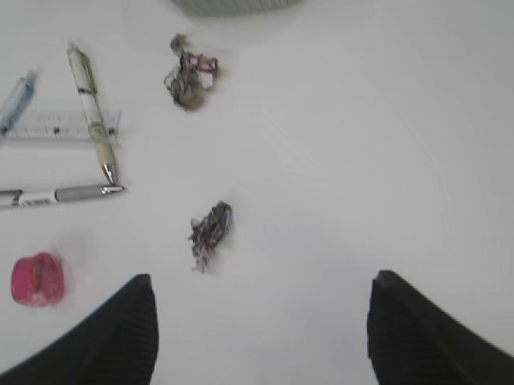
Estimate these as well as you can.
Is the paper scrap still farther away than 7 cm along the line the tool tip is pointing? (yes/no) Yes.
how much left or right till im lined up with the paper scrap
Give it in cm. Left by 3.3 cm.
